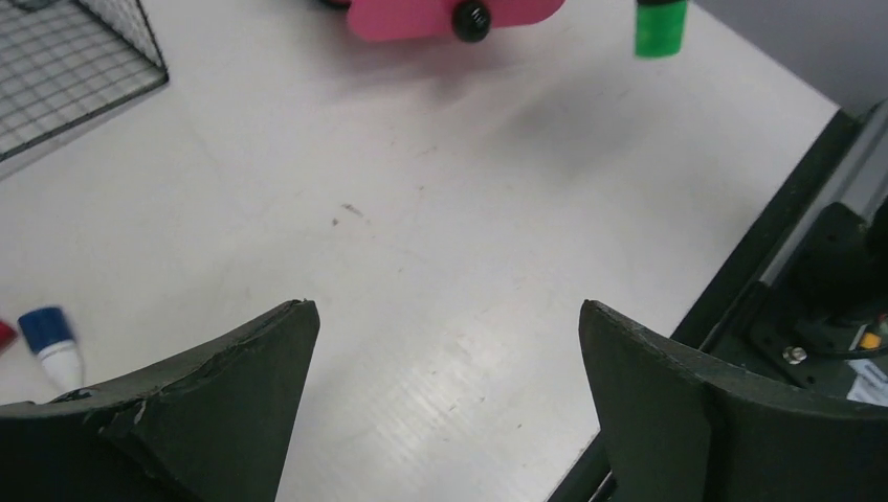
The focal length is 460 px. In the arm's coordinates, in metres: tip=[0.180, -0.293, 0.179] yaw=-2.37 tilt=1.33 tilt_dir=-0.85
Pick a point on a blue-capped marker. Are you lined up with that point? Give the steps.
Blue-capped marker: at (44, 326)
Spot straight below the gripper: (398, 392)
Gap right in the picture ≈ -0.205 m
Gap up in the picture ≈ 0.026 m
Picture right, in the arm's axes = (cos(yaw), sin(yaw)) = (cos(-2.37), sin(-2.37)) = (-0.717, -0.697)
Picture up, in the arm's axes = (-sin(yaw), cos(yaw)) = (0.697, -0.717)
Move = gap right × picture right + gap up × picture up = -0.205 × (-0.717, -0.697) + 0.026 × (0.697, -0.717) = (0.165, 0.124) m
Goal = tip + move = (0.180, -0.293) + (0.165, 0.124) = (0.345, -0.169) m
Length of the move = √(0.165² + 0.124²) = 0.206 m
Lined up (within 0.02 m)? 0.206 ≥ 0.02, so no
